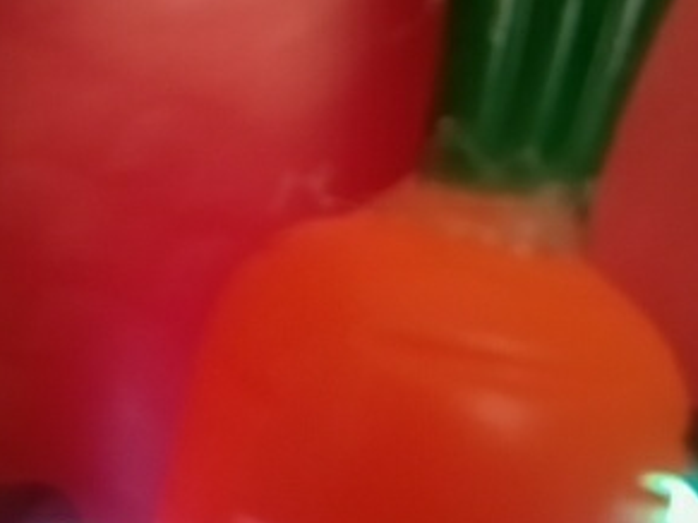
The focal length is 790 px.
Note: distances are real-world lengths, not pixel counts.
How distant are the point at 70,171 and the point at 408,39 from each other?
0.040 metres

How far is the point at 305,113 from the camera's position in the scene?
8.9cm

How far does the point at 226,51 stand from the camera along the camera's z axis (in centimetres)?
8.7

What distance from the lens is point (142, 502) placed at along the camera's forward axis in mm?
92

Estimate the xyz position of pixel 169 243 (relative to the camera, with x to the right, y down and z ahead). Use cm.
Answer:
(-2.0, -0.2, 8.9)

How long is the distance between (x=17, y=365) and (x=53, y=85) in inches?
1.23

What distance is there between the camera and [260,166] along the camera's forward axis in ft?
0.292

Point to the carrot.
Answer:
(411,488)

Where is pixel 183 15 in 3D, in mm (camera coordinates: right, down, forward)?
(-18, -27, 86)

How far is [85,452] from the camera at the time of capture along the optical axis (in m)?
0.090

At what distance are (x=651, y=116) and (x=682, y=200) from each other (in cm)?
1.0

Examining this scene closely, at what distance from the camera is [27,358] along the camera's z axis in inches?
3.47

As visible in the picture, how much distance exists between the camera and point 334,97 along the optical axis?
0.089 meters

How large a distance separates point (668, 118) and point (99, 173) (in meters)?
0.065

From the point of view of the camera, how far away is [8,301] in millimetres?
87
